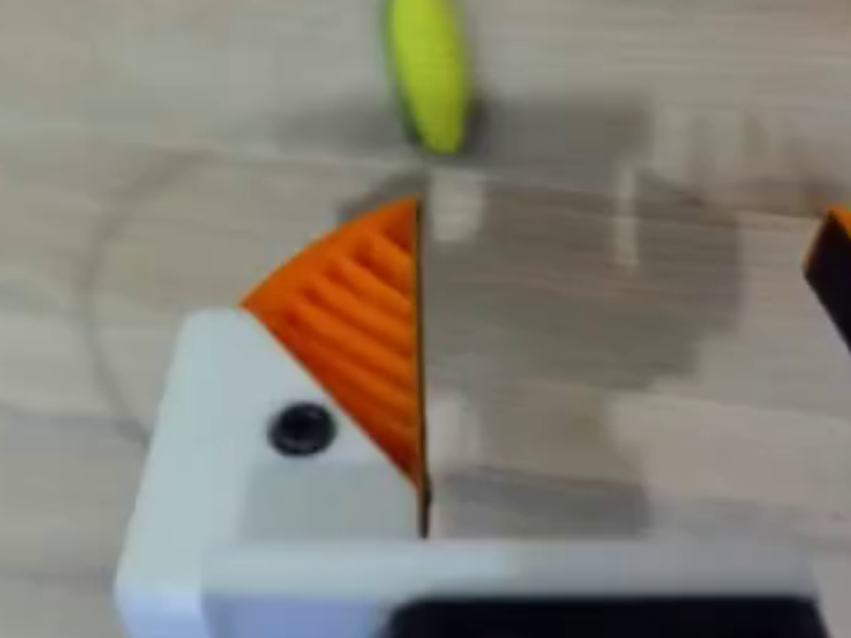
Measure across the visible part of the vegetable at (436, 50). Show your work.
Actual size ~ 3.9 cm
Endpoints: (384, 57), (467, 47)
Size in pixels = sqrt((467 - 384)**2 + (57 - 47)**2) = 84 px
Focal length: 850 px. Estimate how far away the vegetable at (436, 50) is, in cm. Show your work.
Depth = focal length * actual size / size in pixels = 850 * 3.9 / 84 = 39.5 cm
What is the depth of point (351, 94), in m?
0.43
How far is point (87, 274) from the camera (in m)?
0.42
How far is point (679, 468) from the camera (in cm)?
40.6
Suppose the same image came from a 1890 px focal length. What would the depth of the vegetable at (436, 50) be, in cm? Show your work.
Depth = focal length * actual size / size in pixels = 1890 * 3.9 / 84 = 87.8 cm
